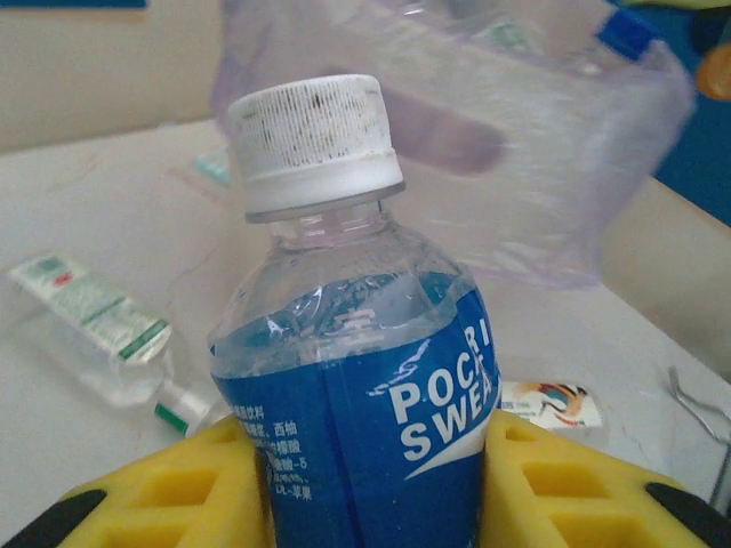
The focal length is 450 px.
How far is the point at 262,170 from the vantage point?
7.7 centimetres

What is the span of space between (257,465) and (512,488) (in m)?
0.039

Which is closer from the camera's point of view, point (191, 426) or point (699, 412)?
point (191, 426)

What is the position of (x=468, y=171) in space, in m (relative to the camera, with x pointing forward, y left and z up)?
(0.193, -0.044, 0.044)

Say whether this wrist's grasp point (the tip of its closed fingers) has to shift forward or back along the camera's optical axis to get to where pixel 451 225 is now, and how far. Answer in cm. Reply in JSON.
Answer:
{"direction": "forward", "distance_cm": 11.3}

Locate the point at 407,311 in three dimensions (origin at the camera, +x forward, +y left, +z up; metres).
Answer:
(0.072, -0.007, -0.006)

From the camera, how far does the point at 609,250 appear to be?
2.122 feet

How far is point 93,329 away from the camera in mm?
303

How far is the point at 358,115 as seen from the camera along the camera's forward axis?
0.249 feet

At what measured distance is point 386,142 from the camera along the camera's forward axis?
0.082 metres

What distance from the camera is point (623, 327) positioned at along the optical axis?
0.555 meters

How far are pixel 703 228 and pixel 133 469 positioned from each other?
2.220ft

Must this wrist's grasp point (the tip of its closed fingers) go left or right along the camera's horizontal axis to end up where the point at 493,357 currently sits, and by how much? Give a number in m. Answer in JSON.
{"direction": "right", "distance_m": 0.023}

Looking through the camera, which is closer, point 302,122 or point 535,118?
point 302,122

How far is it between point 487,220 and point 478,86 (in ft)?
0.187

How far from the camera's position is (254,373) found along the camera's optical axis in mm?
70

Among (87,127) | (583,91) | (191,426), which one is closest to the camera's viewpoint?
(583,91)

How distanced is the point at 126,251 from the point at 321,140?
414 millimetres

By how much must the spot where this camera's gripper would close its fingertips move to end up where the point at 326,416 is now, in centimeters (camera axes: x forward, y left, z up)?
(-2.7, 0.8, 1.4)

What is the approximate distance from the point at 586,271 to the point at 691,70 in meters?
0.477

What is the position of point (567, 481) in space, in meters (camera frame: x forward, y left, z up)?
(0.071, -0.032, -0.033)

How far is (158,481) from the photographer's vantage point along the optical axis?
0.222ft

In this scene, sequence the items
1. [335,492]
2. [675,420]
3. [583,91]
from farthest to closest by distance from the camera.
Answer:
[675,420]
[583,91]
[335,492]

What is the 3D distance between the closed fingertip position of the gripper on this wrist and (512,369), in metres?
0.400

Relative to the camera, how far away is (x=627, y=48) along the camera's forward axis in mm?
251

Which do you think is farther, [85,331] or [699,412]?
[699,412]

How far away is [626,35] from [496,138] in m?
0.139
